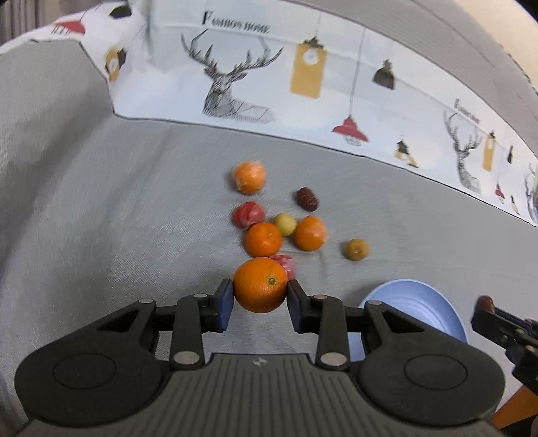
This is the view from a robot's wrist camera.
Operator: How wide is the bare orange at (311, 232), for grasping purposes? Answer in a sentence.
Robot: Side to side, the width of the bare orange at (311, 232) is about 3.4 cm.
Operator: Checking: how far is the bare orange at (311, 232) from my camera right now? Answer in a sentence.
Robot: The range from the camera to the bare orange at (311, 232) is 26.5 cm.
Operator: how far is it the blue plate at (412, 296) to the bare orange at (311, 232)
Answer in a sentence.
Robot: The estimated distance from the bare orange at (311, 232) to the blue plate at (412, 296) is 14.9 cm.
